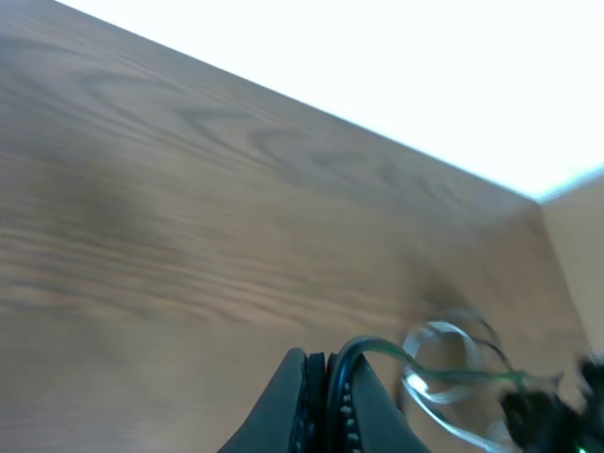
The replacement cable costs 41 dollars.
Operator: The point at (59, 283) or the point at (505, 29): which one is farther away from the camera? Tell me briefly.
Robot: I'd go with the point at (505, 29).
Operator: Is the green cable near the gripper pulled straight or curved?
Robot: Curved
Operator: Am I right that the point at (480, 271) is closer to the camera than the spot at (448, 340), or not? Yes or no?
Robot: No.
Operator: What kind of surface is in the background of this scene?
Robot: The background is a brown surface with a wood grain pattern.
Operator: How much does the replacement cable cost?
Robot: 41 dollars
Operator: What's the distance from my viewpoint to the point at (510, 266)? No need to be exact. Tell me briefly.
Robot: Its depth is about 31 in.
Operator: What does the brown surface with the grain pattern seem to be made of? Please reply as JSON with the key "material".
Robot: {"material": "wood"}
